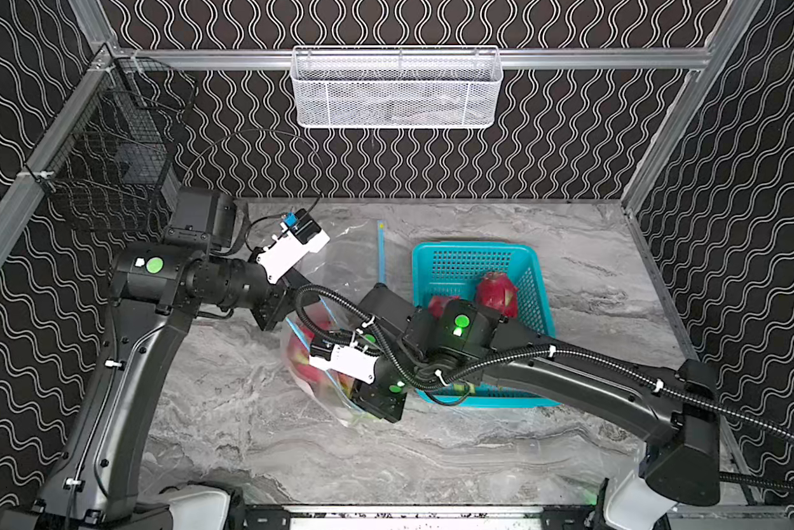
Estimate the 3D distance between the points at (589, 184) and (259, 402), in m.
0.957
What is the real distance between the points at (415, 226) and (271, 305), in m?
0.657
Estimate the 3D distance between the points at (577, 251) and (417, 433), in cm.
59.1
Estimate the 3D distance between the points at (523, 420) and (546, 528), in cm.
17.4
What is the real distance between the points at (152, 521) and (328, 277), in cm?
67.7
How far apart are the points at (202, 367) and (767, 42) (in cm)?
119.7
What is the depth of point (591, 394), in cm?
44.9
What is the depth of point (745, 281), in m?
0.861
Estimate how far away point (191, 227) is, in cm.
50.9
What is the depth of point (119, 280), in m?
0.443
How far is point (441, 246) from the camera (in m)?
1.009
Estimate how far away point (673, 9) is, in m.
0.894
